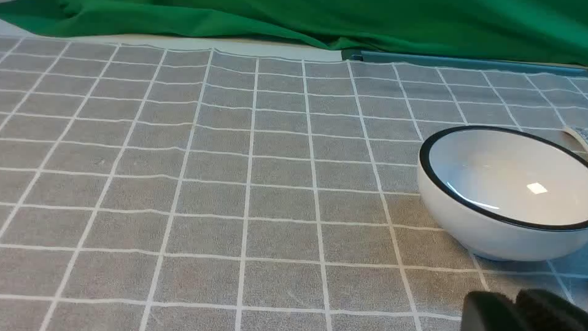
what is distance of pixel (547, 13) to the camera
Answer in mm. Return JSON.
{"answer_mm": 621}

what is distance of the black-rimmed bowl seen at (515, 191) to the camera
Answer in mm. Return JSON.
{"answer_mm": 369}

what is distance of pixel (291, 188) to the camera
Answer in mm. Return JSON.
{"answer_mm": 397}

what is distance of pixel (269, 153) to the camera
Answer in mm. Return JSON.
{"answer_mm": 435}

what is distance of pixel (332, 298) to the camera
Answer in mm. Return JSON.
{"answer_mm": 309}

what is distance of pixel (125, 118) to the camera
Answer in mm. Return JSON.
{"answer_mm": 461}

